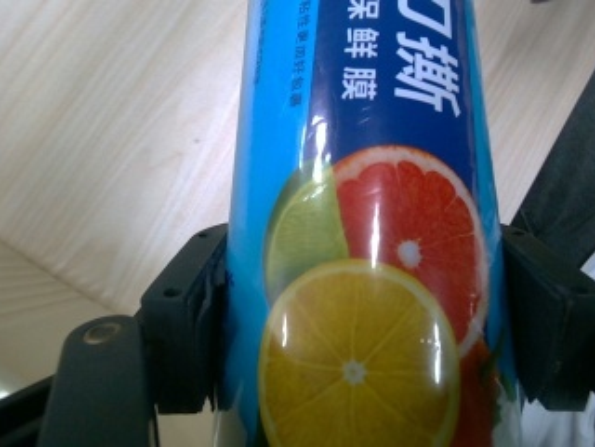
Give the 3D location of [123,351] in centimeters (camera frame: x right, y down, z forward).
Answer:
(-2.7, 2.0, 6.4)

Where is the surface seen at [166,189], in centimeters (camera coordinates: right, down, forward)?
(-9.1, -2.4, 28.6)

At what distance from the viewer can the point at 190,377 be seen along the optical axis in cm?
7.3

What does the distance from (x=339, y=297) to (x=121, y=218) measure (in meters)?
0.25

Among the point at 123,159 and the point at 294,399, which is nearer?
the point at 294,399

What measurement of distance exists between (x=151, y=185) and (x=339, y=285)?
247 millimetres

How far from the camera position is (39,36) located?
0.921 feet

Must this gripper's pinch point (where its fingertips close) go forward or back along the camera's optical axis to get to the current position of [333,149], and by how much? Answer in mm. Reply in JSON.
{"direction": "back", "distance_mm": 42}

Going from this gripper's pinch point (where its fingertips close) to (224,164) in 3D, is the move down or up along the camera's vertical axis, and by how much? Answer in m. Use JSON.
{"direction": "up", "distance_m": 0.049}

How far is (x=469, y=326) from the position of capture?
2.59 inches

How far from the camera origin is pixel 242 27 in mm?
291

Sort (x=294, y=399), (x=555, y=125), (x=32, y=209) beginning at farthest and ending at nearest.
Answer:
(x=555, y=125)
(x=32, y=209)
(x=294, y=399)

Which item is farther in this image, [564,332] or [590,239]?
[590,239]

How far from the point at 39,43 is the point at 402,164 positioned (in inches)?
12.09

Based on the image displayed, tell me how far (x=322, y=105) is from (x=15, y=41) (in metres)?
0.30

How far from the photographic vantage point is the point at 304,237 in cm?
6.9

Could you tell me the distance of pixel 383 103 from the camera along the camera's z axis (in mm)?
71

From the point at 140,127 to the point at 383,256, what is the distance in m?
0.26

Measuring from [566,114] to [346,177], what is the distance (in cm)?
32.7

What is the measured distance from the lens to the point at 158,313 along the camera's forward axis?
0.228 ft

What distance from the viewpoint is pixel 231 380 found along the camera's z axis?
0.07 m

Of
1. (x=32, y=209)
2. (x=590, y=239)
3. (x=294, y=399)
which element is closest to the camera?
(x=294, y=399)

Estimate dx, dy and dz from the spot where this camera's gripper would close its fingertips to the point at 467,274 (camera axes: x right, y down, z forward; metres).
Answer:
(0.014, 0.001, -0.045)

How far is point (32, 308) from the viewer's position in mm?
222

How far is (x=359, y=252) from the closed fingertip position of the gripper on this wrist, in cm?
4.8

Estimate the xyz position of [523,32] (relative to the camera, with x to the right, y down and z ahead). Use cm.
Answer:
(17.9, -15.1, 30.9)
